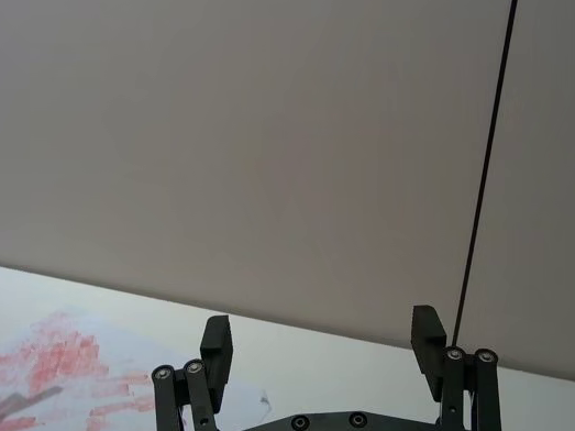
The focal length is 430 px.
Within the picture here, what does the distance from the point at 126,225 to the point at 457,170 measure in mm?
380

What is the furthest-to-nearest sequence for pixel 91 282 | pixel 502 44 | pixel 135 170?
pixel 91 282, pixel 135 170, pixel 502 44

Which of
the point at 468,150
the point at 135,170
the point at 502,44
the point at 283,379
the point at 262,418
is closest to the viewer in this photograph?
the point at 502,44

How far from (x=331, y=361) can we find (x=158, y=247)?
24.0 centimetres

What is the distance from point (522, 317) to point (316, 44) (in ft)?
0.995

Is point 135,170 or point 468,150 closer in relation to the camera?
point 468,150

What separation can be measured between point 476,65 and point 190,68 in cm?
25.4

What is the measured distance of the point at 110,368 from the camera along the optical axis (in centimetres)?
43.5

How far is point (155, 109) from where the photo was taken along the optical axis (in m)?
0.447

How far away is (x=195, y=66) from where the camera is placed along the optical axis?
1.349ft

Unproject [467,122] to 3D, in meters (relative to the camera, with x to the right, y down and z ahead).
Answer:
(0.144, -0.074, 0.337)

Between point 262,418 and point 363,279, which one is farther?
point 363,279

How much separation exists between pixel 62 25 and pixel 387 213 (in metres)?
0.380

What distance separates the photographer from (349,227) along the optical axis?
41.4 centimetres

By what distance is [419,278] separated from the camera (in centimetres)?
40.5

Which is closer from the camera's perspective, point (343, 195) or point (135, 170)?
point (343, 195)

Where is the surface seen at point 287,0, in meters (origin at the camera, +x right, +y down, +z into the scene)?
(0.000, -0.178, 0.356)

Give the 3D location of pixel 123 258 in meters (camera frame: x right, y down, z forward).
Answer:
(-0.204, 0.054, 0.551)

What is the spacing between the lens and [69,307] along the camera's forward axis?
520 mm

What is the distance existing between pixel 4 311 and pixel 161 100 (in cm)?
31.0

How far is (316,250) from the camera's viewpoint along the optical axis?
1.438 ft

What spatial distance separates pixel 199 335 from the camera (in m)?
0.478

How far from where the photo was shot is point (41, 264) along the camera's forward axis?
618 mm
